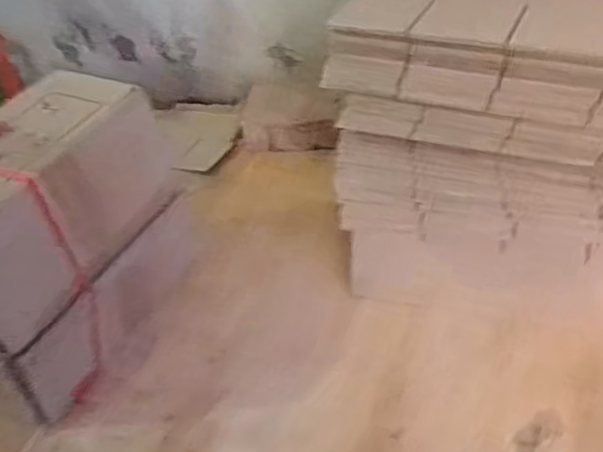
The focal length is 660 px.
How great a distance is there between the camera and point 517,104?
612mm

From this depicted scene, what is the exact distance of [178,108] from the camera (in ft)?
3.797

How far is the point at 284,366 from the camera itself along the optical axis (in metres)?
0.759

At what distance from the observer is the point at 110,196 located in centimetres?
74.9

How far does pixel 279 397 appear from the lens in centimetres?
73.5

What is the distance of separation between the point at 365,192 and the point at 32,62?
834 millimetres

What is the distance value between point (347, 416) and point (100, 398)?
273mm

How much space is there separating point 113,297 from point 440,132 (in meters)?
0.398

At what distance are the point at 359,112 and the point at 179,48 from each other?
620 millimetres

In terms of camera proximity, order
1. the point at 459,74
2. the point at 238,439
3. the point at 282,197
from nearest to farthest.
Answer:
1. the point at 459,74
2. the point at 238,439
3. the point at 282,197

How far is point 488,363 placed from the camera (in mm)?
729

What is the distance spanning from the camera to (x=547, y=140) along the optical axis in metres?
0.617

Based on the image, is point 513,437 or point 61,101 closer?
point 513,437

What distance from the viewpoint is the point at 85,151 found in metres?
0.713

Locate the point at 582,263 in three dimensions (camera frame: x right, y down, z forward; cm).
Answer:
(32.5, 4.4, 72.1)

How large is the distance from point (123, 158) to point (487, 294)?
0.437 meters

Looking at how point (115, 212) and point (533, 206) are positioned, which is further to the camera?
point (115, 212)

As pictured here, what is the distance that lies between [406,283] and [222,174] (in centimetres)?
37.6

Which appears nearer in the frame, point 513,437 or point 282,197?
point 513,437

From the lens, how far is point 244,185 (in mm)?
1004

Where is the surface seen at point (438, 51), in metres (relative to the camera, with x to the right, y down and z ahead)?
(0.135, -0.172, 0.625)

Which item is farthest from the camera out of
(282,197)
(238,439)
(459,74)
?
(282,197)

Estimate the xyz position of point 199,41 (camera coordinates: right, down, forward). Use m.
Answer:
(-0.173, -0.328, 1.200)
